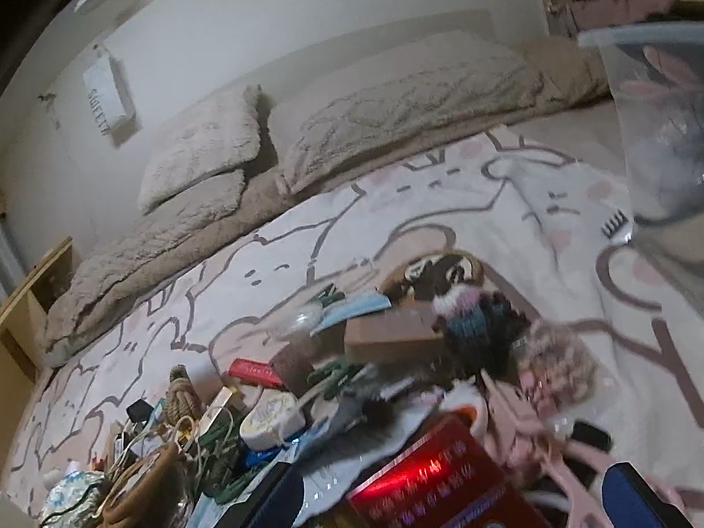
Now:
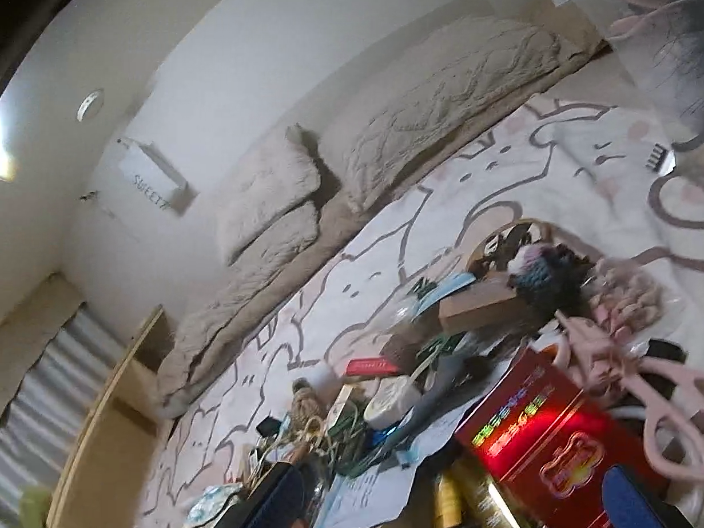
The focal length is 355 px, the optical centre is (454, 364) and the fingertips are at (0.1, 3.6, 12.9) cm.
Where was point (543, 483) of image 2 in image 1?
out of view
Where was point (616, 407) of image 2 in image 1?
[533, 489]
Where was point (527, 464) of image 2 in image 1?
out of view
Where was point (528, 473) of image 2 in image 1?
out of view
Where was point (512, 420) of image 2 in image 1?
[420, 497]
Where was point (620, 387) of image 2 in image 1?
[541, 470]
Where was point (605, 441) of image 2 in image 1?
out of view
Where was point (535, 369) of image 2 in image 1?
[455, 443]
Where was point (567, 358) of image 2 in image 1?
[485, 425]
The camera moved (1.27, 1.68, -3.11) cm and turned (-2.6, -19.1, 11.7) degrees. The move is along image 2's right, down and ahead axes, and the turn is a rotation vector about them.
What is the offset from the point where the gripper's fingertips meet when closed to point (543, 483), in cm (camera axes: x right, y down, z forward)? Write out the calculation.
Match in image 1: out of view, so can't triangulate
Estimated depth ≈ 14.4 cm
Right of the camera ≈ 3.8 cm
Down from the camera ≈ 5.1 cm
From the fingertips = (right, down, depth) - fingertips = (3.8, 5.1, 14.4) - (0.1, 3.6, 12.9) = (3.7, 1.5, 1.5) cm
Between the fingers? maybe
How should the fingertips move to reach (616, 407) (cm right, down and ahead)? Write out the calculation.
Match in image 1: (533, 489)
Lens distortion: too large to triangulate
Estimated depth ≈ 16.9 cm
Right of the camera ≈ 8.4 cm
Down from the camera ≈ 2.2 cm
From the fingertips = (right, down, depth) - fingertips = (8.4, 2.2, 16.9) - (0.1, 3.6, 12.9) = (8.3, -1.4, 4.0) cm
Between the fingers? no
